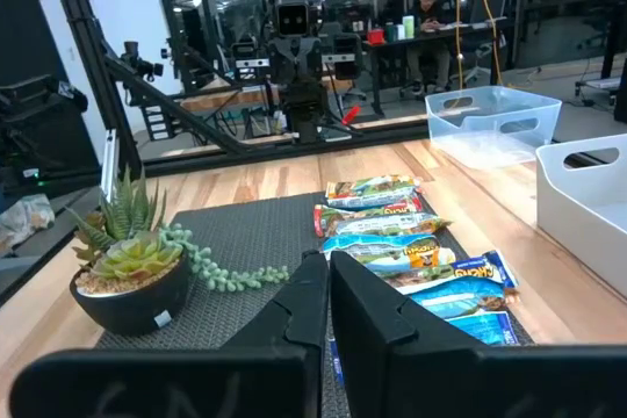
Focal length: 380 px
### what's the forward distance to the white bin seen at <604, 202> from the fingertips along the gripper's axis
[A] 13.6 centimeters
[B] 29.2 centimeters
B

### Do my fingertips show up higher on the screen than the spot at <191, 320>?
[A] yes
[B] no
A

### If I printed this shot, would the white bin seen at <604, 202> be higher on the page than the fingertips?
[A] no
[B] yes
B

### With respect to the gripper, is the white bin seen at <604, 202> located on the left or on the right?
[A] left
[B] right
B

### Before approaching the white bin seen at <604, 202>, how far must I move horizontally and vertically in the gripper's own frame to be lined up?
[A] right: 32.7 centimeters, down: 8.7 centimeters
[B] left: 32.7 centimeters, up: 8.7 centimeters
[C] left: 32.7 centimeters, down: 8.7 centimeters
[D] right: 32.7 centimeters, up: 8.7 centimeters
A

